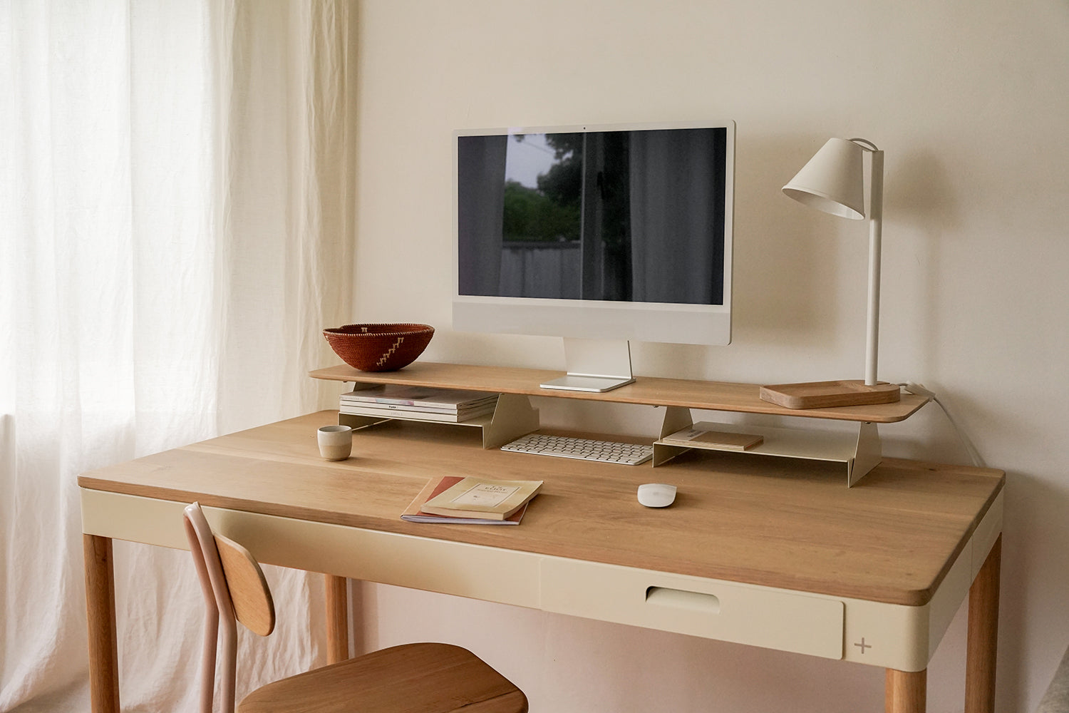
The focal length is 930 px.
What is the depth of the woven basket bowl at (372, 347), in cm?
198.3
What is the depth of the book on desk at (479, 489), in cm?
145.0
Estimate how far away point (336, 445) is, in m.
1.747
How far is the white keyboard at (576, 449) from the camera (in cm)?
180.7
